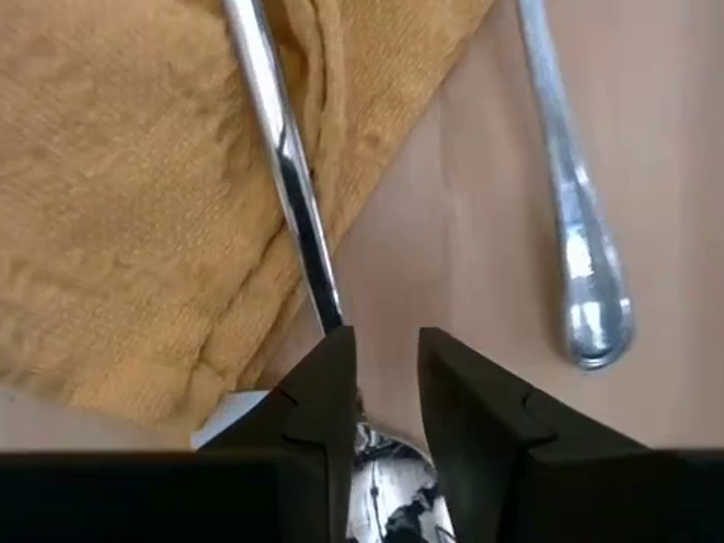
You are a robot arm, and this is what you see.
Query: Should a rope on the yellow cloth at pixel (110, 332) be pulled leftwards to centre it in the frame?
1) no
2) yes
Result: 1
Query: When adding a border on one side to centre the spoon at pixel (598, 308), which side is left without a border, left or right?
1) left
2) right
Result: 1
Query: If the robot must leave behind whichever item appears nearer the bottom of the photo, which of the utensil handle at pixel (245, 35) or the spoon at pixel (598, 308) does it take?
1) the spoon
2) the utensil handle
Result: 2
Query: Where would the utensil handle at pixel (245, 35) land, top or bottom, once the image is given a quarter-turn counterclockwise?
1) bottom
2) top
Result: 1
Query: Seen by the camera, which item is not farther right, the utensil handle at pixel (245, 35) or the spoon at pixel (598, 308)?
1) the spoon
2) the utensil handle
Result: 2
